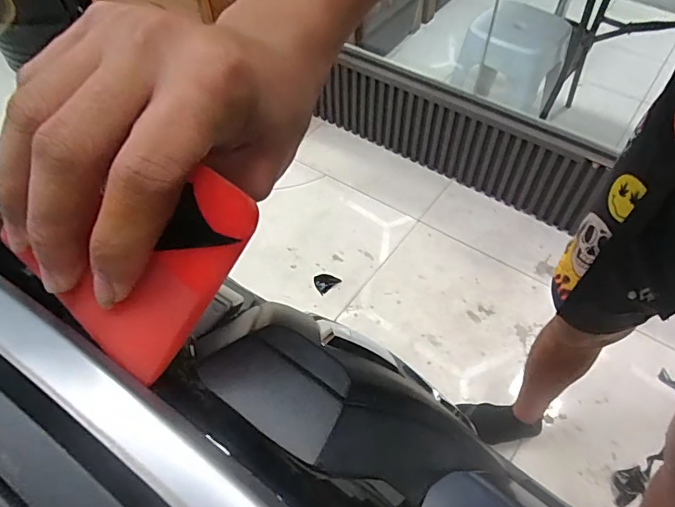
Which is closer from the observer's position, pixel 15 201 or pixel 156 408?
pixel 156 408

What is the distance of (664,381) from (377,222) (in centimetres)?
96.0

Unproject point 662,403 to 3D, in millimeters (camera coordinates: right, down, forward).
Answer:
(872, 401, 1136)

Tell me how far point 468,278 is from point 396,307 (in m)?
0.259

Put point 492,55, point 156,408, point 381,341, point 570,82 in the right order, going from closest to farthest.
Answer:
point 156,408 → point 381,341 → point 492,55 → point 570,82

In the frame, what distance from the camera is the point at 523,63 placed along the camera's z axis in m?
1.474

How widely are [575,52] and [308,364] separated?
171.8 centimetres

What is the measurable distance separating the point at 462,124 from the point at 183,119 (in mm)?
1555

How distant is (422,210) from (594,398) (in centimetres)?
80.2

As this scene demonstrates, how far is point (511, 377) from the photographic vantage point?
1209 mm

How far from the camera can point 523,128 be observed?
1451 millimetres

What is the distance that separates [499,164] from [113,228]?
1560 millimetres

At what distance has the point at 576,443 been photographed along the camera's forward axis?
107.1cm

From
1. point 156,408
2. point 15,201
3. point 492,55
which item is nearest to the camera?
point 156,408

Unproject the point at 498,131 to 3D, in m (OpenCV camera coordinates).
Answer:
(0.524, -0.387, 1.486)

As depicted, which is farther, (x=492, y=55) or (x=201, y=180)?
(x=492, y=55)

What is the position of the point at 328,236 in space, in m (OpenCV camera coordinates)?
(-0.022, -0.048, 1.494)

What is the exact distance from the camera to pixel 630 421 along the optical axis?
110.4 cm

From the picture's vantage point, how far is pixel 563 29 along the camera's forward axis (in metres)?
1.467

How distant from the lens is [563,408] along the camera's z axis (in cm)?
112.1

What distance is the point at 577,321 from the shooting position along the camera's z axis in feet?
2.212

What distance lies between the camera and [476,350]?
1261mm

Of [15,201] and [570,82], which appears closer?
[15,201]
